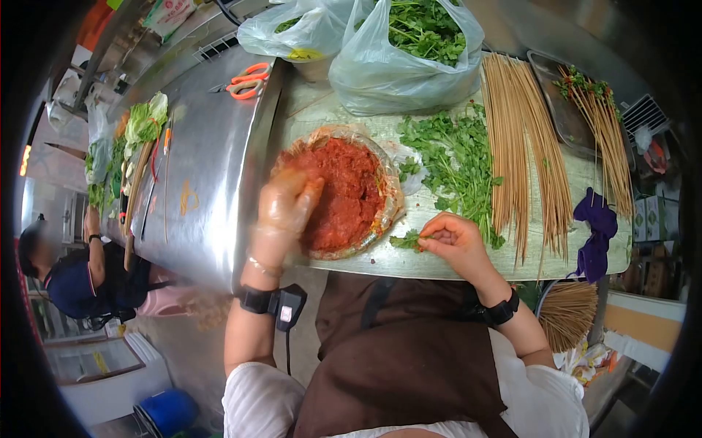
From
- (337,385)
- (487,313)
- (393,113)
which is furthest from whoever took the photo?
(393,113)

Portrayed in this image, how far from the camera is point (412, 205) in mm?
377

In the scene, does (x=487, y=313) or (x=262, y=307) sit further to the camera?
(x=487, y=313)

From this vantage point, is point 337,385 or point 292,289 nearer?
point 337,385

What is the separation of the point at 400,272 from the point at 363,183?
0.538ft

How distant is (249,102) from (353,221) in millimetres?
290

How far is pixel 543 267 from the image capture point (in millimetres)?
309

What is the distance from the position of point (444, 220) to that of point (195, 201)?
16.57 inches

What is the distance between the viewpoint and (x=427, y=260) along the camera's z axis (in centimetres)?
36.3

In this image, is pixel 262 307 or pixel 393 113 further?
pixel 393 113

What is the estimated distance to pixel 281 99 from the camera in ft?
1.51

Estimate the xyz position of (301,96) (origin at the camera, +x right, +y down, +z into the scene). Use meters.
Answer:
(-0.124, -0.289, 0.446)

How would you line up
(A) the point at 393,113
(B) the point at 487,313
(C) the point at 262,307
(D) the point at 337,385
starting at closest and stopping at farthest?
(D) the point at 337,385 < (C) the point at 262,307 < (B) the point at 487,313 < (A) the point at 393,113

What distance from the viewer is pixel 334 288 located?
0.46 meters

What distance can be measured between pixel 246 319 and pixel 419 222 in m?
0.31

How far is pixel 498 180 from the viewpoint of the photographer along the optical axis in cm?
33.0

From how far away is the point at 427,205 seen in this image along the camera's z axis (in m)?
0.37

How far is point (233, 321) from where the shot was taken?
0.25 m

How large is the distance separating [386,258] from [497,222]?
0.21 meters

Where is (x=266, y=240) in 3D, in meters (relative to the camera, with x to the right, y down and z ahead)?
(-0.108, 0.023, 0.257)

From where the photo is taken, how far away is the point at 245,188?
33.7 cm

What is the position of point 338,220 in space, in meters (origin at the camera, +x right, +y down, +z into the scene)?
(-0.025, -0.001, 0.340)

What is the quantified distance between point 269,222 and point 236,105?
10.40 inches
